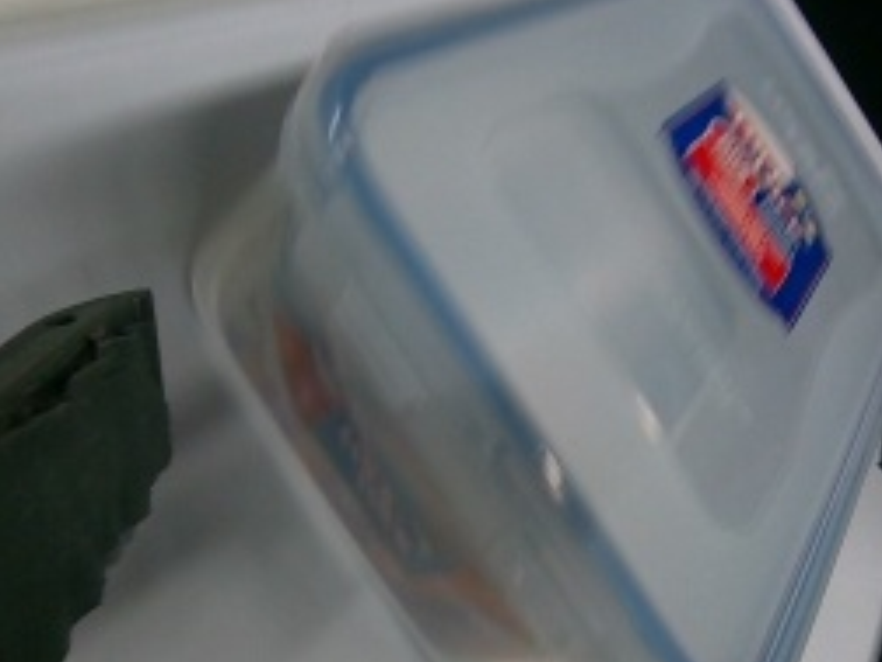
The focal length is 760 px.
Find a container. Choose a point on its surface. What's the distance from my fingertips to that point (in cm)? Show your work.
Where the fingertips would meet: pixel (524, 341), depth: about 11.2 cm
Container: pixel (561, 299), depth: about 12.4 cm
Forward = object depth - fingertip depth = 12.4 - 11.2 = 1.2 cm
Right of the fingertips: about 0.7 cm
Down from the fingertips: about -0.6 cm
Straight-line distance = sqrt(forward^2 + right^2 + down^2) = sqrt(1.2^2 + 0.7^2 + (-0.6)^2) = 1.5 cm
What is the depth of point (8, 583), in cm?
6.2
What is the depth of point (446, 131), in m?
0.12
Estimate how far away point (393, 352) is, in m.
0.11
